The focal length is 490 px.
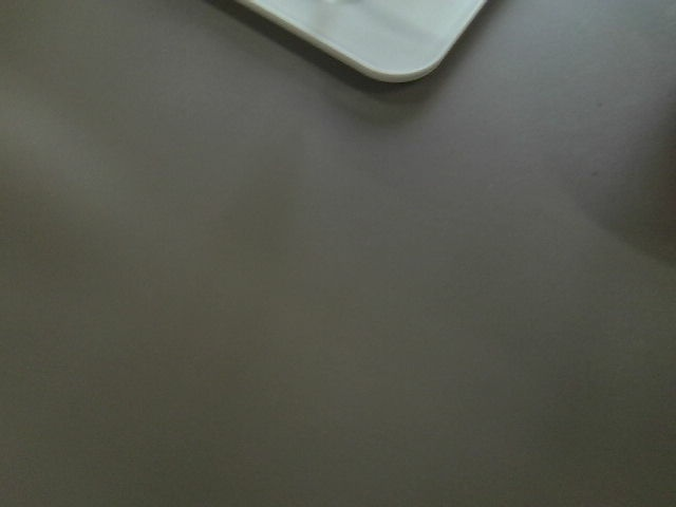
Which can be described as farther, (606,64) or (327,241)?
(606,64)

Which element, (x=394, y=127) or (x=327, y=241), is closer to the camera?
(x=327, y=241)

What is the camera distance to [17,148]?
27.5 cm

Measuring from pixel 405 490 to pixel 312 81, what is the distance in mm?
228

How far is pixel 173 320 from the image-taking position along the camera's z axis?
0.807ft

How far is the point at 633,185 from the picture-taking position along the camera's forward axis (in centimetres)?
27.8

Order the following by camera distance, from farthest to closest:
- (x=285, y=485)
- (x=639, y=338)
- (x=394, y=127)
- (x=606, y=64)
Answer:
(x=606, y=64) > (x=394, y=127) > (x=639, y=338) > (x=285, y=485)

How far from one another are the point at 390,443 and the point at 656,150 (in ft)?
0.74

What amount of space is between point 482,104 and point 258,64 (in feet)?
0.45

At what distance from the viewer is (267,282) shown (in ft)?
0.83

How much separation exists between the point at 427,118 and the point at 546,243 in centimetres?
9.8

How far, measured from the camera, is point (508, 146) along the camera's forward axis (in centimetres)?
28.5

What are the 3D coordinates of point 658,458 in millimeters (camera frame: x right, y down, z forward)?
(151, 96, 230)

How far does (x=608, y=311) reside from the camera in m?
0.25

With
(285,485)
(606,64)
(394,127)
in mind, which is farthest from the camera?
(606,64)

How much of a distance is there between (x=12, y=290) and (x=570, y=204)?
0.30 m

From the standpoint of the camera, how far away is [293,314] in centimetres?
24.9

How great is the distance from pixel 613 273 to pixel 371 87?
17.1 cm

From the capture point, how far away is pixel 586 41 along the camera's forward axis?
31.4cm

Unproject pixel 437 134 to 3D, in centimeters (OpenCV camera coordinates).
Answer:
(5.8, -7.1, 28.6)

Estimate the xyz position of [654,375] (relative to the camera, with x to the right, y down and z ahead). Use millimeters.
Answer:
(157, 59, 244)

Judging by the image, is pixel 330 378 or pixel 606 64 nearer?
pixel 330 378

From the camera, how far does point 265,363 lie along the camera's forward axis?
241mm
